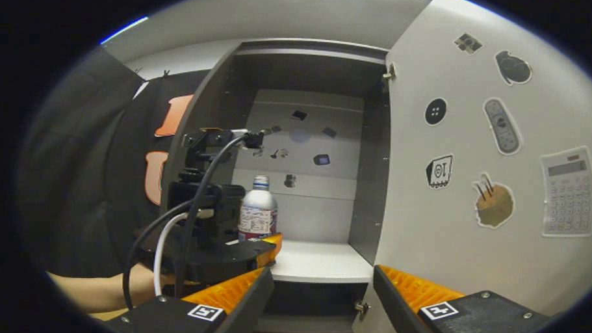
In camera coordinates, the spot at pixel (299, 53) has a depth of 46 cm.
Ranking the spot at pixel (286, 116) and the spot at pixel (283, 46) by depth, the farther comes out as the spot at pixel (286, 116).
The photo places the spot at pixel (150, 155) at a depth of 88 cm.
